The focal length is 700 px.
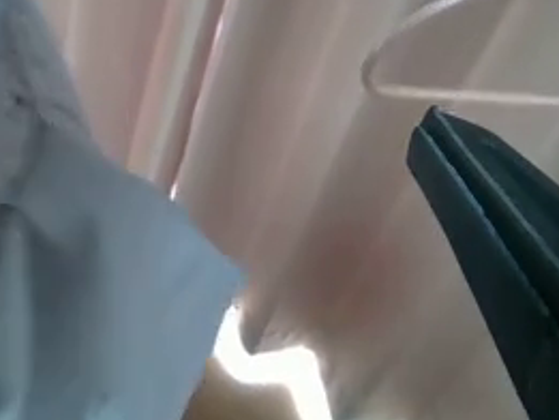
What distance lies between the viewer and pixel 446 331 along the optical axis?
3.128ft

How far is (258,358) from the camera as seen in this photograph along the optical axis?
1.192 meters

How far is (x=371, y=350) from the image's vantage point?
104.9 centimetres

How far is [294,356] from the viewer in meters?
1.153

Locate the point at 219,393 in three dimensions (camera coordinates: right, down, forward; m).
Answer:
(-0.099, 0.293, 1.135)

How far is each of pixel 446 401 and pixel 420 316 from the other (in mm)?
146

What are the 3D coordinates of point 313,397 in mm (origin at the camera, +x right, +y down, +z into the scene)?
(48, 298, 1162)

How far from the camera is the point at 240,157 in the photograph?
0.934 m

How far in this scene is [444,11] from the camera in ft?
2.289

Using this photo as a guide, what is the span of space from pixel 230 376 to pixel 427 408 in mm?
297

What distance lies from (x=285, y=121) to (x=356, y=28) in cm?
15.8

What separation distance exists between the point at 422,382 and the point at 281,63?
0.498m

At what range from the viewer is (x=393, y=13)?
71.8 cm

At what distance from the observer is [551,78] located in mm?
699

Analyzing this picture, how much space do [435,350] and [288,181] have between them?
29.6 cm

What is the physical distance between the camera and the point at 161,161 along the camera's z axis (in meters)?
1.014

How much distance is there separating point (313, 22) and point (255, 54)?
3.49 inches

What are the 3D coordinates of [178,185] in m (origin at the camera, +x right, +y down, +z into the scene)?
(-0.149, -0.035, 1.024)
